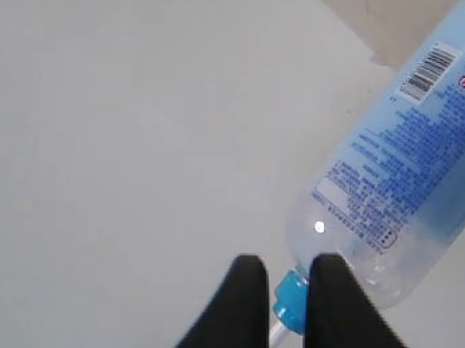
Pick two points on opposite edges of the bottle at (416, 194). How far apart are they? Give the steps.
Physical size ≈ 8.4 cm
Edge pixels: (347, 137), (462, 232)
Size in pixels = √((462 - 347)² + (232 - 137)²) = 149 px
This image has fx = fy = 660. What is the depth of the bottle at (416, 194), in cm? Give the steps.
Depth = focal length · physical size / size in pixels = 660 · 8.4 / 149 = 37.2 cm
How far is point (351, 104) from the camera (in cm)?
69.4
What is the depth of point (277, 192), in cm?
67.9
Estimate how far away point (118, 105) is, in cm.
61.6
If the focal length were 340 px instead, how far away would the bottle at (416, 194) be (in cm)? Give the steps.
Depth = focal length · physical size / size in pixels = 340 · 8.4 / 149 = 19.2 cm
